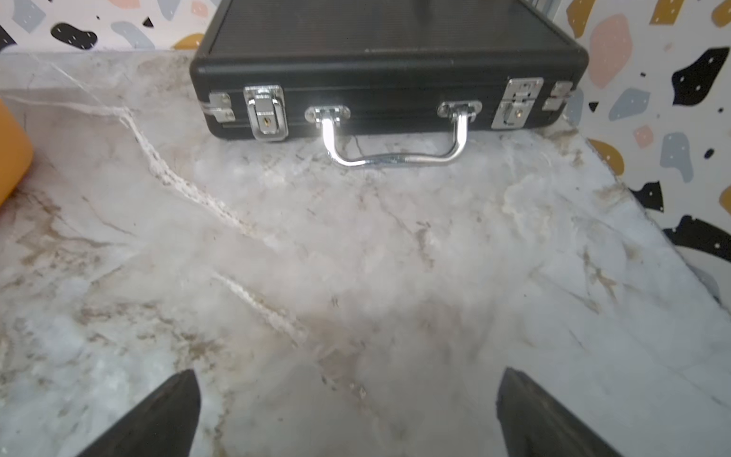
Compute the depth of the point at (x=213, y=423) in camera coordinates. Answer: 149 mm.
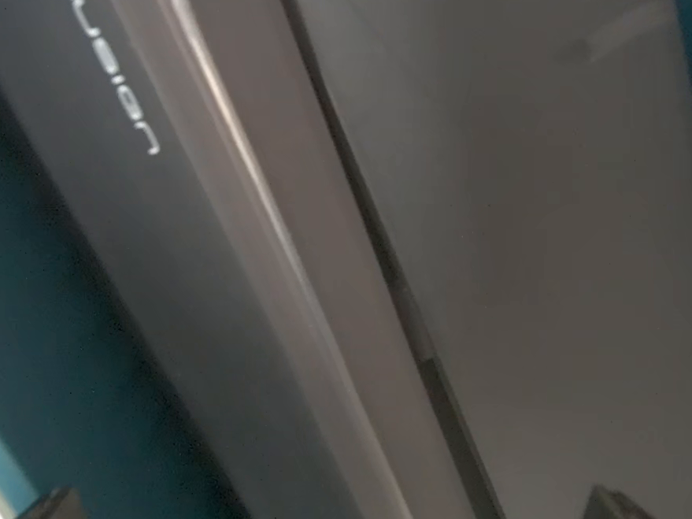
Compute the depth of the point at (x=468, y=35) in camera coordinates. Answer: 99 mm.
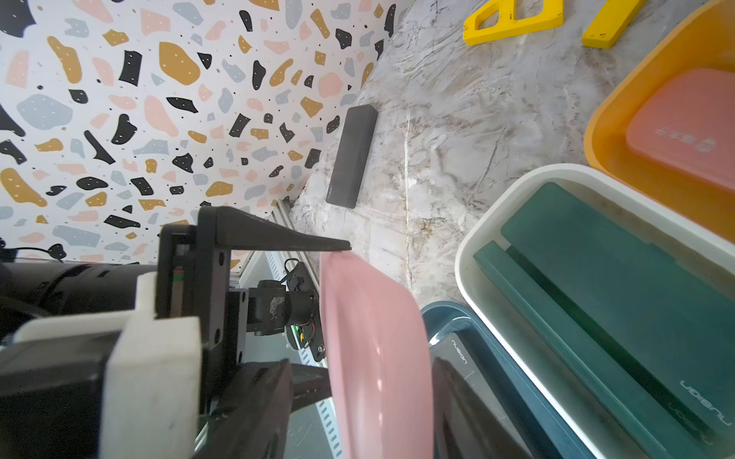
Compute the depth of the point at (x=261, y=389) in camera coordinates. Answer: 77 mm.
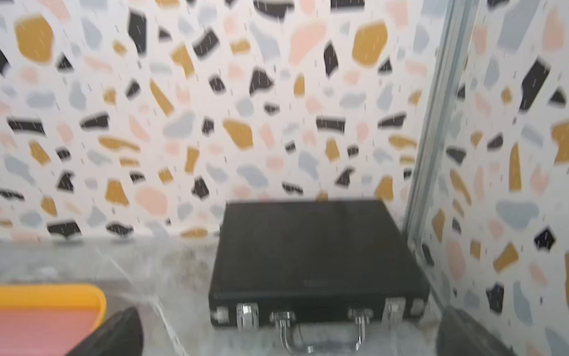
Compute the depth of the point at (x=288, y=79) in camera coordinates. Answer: 513 mm.
